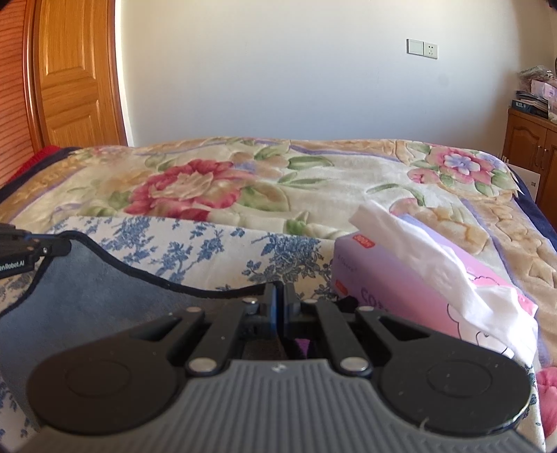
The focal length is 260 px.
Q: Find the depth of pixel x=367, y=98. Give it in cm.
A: 119.1
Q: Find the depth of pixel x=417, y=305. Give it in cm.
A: 13.2
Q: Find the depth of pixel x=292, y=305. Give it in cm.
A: 9.9
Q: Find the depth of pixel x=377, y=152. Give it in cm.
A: 56.9
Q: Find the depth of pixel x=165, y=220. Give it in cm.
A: 33.2
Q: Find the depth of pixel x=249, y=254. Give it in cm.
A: 27.1
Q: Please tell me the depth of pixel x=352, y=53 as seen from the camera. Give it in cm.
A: 108.1
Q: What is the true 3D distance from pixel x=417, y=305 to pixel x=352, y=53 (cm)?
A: 137.8
